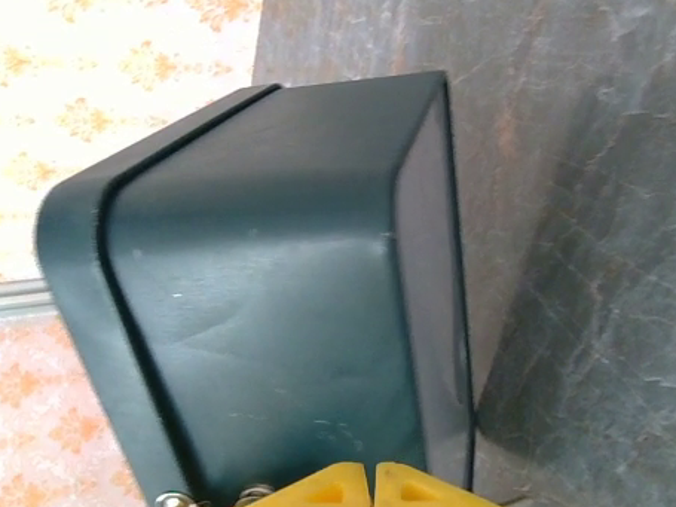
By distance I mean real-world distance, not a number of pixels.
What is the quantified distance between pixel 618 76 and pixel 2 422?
2.506 feet

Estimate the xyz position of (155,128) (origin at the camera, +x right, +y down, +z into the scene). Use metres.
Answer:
(-0.194, -0.132, 0.636)

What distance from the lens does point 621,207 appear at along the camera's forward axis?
0.584 ft

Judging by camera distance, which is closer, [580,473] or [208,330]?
[208,330]

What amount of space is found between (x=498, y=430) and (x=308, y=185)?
19.3cm

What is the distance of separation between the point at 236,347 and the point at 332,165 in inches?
1.50

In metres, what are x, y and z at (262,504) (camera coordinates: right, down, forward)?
(-0.010, 0.033, 0.076)

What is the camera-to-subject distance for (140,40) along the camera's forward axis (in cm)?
54.9

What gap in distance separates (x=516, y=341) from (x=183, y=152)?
161mm

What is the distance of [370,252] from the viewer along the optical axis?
0.10 m

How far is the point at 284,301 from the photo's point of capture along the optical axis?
103mm

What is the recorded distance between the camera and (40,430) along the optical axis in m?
0.71

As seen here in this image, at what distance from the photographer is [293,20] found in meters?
0.46

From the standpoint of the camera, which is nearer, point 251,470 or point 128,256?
point 128,256

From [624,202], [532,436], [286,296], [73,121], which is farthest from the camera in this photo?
[73,121]

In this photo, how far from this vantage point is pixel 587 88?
18.7 cm

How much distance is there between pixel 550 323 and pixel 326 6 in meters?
0.27

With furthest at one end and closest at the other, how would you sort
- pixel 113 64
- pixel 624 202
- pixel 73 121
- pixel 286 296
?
pixel 73 121
pixel 113 64
pixel 624 202
pixel 286 296

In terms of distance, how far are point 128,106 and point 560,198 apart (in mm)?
512

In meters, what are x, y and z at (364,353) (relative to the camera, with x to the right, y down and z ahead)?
(0.005, 0.018, 0.107)

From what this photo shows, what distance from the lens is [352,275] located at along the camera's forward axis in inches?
3.89

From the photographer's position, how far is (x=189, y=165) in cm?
11.9

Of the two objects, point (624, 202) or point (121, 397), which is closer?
point (121, 397)
